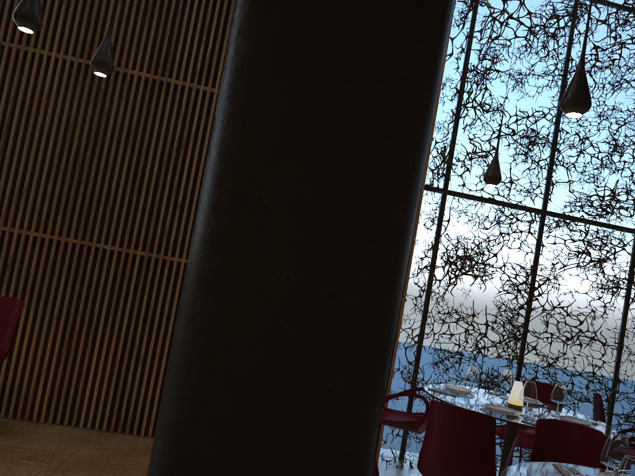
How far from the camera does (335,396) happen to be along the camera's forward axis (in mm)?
624

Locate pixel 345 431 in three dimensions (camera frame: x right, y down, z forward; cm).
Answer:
(3, 21, 63)

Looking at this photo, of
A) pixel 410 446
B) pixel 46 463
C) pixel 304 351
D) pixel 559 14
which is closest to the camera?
pixel 304 351

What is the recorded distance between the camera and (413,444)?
6771 millimetres

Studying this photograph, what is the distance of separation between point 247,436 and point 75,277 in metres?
5.82

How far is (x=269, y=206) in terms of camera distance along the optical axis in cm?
62

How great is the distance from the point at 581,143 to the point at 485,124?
3.85 ft

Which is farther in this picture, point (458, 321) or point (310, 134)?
point (458, 321)

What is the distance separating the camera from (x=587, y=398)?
690 centimetres

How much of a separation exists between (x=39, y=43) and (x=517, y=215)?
5.93m

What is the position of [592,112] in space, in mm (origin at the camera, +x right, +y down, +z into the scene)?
(3640, -1857, 7275)

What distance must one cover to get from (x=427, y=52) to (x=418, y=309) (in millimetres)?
6328

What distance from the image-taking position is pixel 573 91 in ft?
11.8

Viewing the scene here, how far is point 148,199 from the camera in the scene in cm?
595

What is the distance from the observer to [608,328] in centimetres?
719

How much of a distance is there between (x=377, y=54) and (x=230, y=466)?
492 millimetres

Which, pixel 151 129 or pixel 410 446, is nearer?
pixel 151 129

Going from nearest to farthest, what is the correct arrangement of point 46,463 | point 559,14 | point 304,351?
point 304,351
point 46,463
point 559,14

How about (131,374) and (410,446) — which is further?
(410,446)

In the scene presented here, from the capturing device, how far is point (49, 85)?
5.89 meters

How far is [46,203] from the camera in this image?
579 cm

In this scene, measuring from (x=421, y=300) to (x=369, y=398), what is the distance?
20.7 feet

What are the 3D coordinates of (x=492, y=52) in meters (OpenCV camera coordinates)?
(2.17, -2.50, 6.85)
